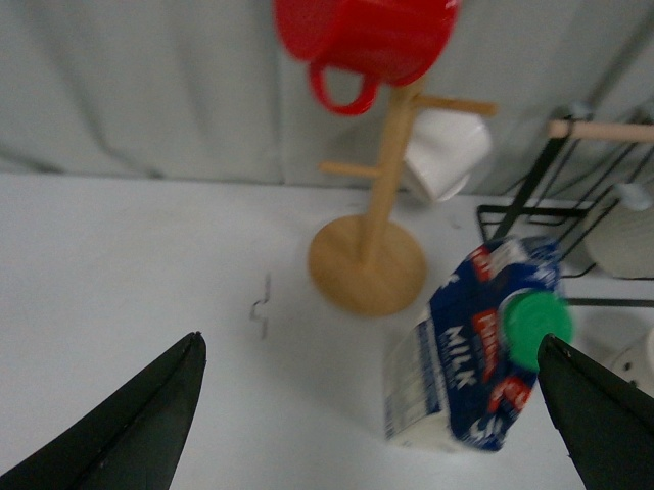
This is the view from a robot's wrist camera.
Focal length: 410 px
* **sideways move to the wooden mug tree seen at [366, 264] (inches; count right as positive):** 1.2
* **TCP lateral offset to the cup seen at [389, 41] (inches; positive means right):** 0.9
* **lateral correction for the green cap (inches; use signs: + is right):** 3.3
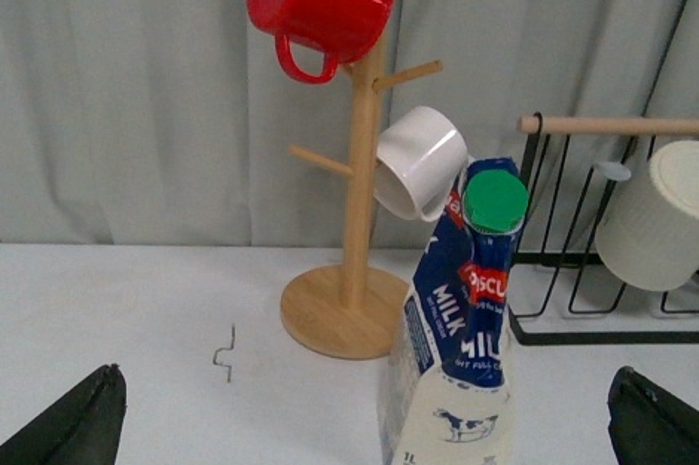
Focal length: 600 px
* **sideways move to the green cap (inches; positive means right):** 3.4
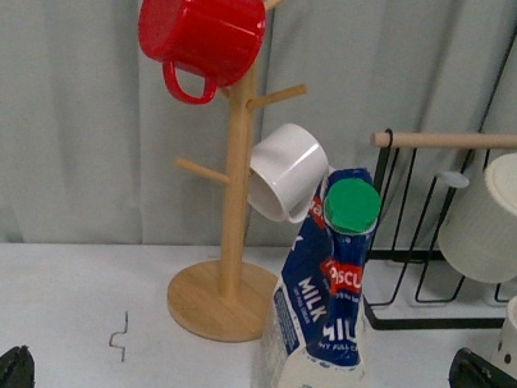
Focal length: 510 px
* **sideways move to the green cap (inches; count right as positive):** 3.4
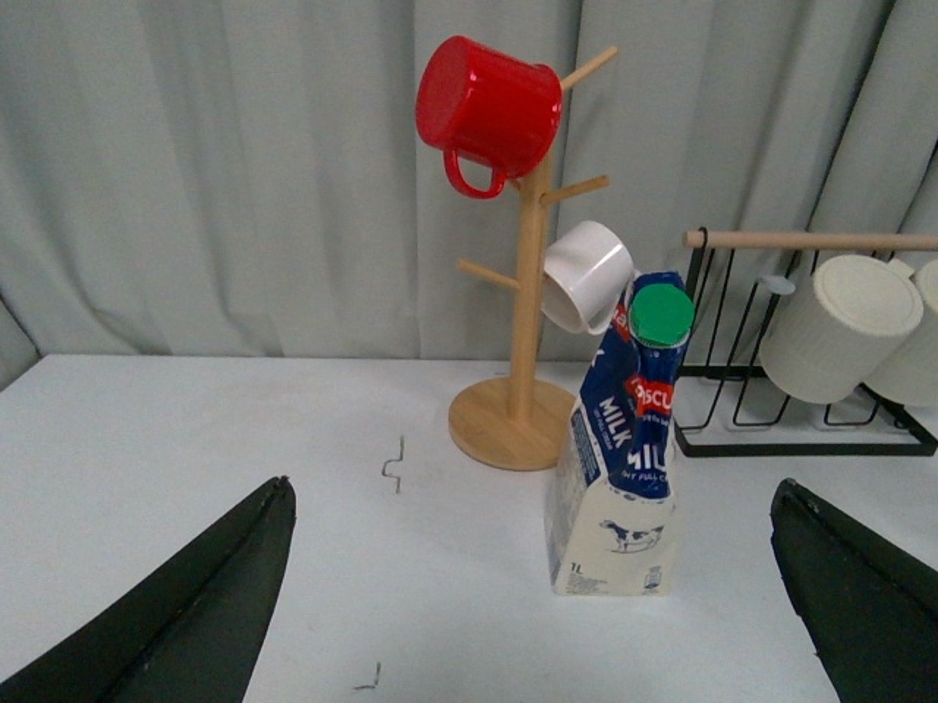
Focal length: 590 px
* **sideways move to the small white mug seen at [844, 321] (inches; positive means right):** 9.9
